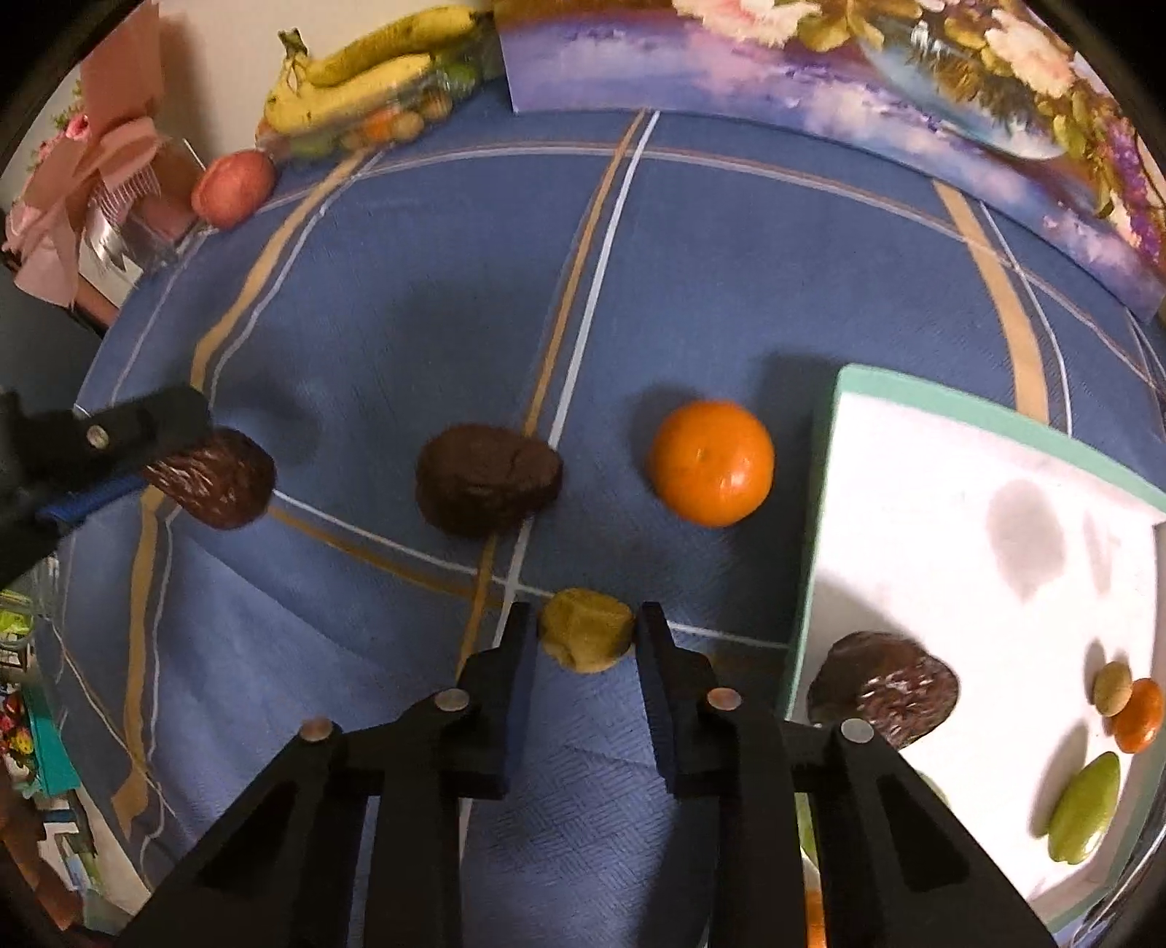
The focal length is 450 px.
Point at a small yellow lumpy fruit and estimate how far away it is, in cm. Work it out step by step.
Position in the image: (587, 628)
Opposite edges: (576, 672), (593, 591)
Size in the image = √((593 − 576)² + (672 − 591)²) = 83 px
True size ≈ 2.3 cm
Distance from the camera = focal length × true size / size in the image = 450 × 2.3 / 83 = 12.5 cm
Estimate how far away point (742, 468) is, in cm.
11.1
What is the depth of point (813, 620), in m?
0.119
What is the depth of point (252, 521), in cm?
11.1
